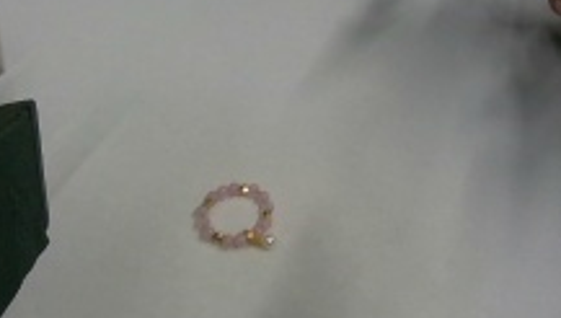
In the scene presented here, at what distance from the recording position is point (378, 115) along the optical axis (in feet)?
0.81

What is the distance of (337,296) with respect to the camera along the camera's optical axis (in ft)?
0.63

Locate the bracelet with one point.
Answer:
[233, 218]

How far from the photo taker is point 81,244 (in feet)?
0.61

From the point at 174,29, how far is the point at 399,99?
10.9 centimetres

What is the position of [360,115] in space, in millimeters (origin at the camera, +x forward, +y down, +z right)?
(246, -20, 35)

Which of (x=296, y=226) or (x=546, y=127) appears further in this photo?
(x=546, y=127)

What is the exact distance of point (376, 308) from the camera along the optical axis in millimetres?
192

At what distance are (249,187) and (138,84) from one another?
6.8cm

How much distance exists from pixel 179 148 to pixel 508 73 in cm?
17.1

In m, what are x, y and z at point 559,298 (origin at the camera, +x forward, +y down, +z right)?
(0.209, 0.049, 0.099)

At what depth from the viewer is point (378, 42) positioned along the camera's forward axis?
0.28m

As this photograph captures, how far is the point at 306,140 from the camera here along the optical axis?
0.23 meters

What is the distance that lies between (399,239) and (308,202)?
0.04 metres

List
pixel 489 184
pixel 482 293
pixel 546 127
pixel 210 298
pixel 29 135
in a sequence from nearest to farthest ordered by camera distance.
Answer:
1. pixel 29 135
2. pixel 210 298
3. pixel 482 293
4. pixel 489 184
5. pixel 546 127

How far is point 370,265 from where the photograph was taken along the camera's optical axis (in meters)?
0.20

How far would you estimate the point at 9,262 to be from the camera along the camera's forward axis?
79 millimetres

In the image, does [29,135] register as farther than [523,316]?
No
